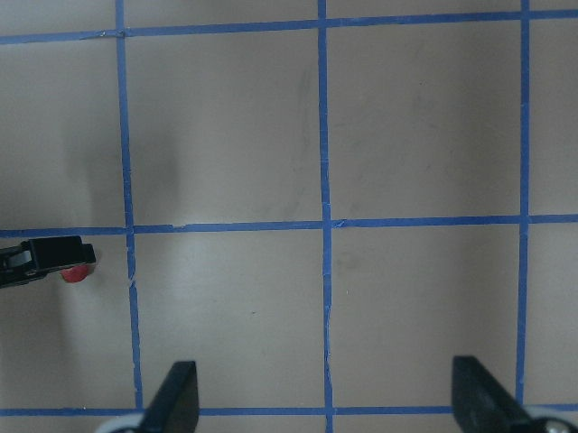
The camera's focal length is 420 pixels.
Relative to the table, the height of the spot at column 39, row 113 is 0.0 centimetres.
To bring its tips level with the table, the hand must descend 35.0 centimetres.
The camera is 50.5 centimetres above the table.
